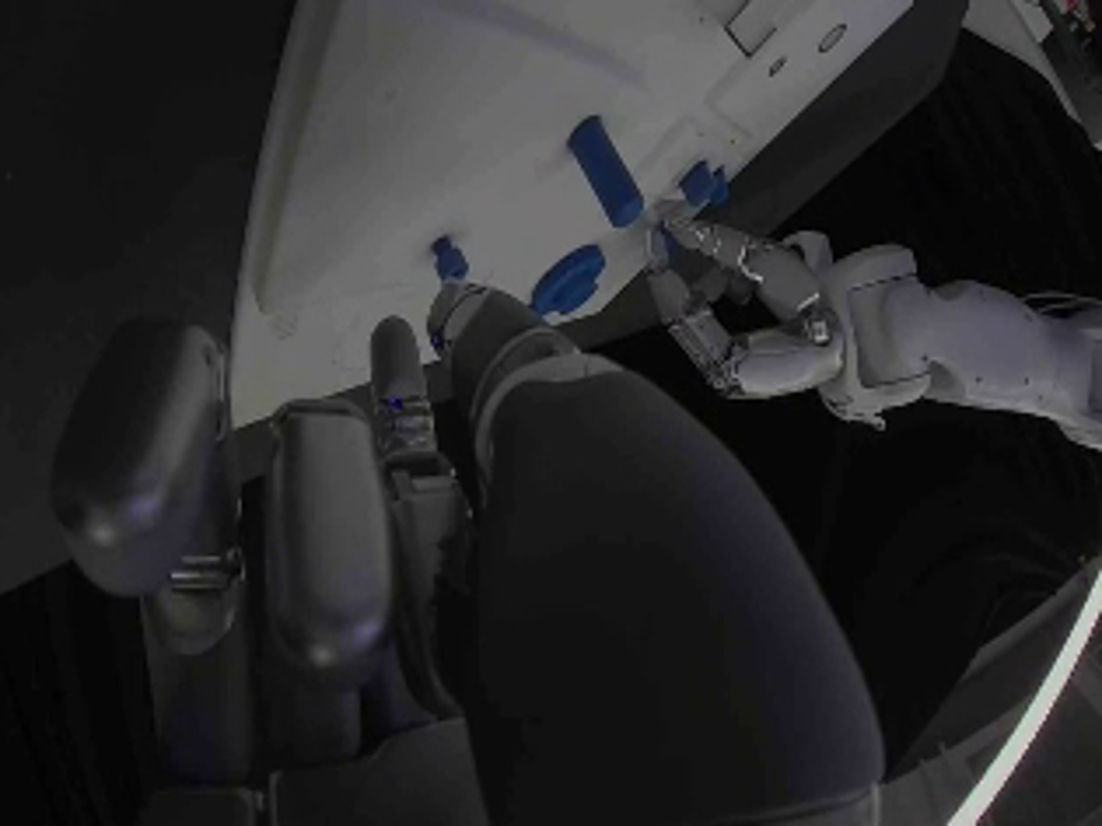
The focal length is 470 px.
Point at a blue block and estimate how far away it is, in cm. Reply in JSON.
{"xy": [617, 194], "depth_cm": 16.8}
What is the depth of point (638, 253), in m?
0.38
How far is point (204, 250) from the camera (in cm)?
13.5
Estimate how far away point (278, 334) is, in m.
0.19
